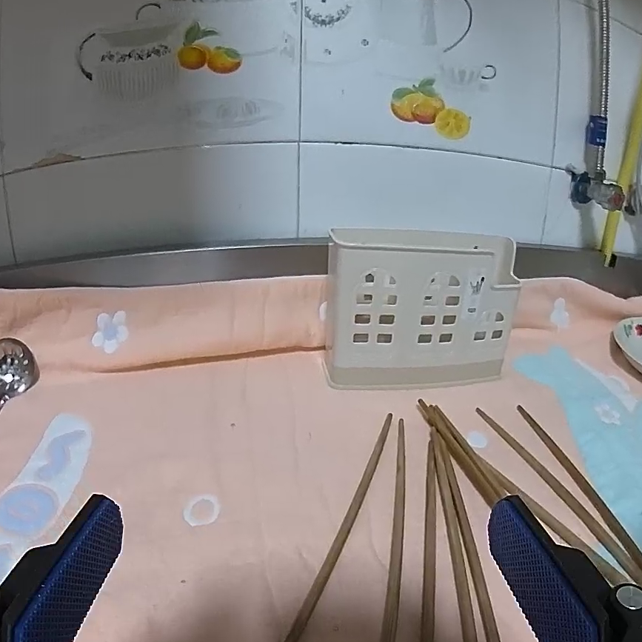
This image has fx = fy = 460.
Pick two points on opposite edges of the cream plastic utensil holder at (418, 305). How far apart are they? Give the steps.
True span ~ 15.1 cm
Edge pixels: (421, 385), (424, 231)
Apparent span = sqrt((424 - 421)**2 + (385 - 231)**2) = 154 px
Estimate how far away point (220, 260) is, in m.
0.46
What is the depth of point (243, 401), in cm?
41.2
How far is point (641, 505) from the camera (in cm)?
28.6
